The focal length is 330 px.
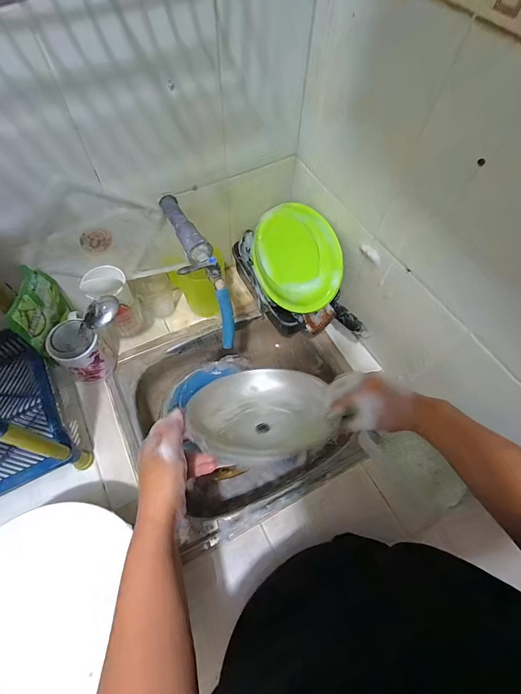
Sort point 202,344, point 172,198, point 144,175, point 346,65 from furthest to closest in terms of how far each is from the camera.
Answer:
point 202,344 → point 172,198 → point 144,175 → point 346,65

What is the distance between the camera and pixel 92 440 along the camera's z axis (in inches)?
22.33

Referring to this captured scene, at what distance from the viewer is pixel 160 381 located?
71.5cm

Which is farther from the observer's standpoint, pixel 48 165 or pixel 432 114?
pixel 48 165

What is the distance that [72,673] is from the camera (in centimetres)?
41.8

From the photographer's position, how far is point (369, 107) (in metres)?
0.424

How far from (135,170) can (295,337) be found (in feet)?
1.444

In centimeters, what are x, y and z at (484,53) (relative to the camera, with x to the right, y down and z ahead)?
(20.1, -26.3, 29.2)

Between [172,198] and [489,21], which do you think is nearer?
[489,21]

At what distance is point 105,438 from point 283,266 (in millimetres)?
436

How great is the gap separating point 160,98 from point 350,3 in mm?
253

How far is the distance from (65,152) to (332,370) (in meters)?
0.554

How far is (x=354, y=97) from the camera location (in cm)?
43.8

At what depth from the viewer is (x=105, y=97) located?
1.296 ft

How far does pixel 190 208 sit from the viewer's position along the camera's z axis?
1.893 ft

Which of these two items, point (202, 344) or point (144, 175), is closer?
point (144, 175)

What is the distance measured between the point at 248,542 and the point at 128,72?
0.650 metres

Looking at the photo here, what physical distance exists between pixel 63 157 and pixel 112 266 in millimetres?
179

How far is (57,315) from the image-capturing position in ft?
1.881

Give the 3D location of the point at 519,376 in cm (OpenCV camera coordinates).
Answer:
(31.5, 3.6, 39.6)

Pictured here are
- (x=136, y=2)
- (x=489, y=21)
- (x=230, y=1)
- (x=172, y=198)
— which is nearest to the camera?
(x=489, y=21)

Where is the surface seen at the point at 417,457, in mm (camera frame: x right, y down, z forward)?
(268, 189, 556)

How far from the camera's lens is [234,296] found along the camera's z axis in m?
0.730
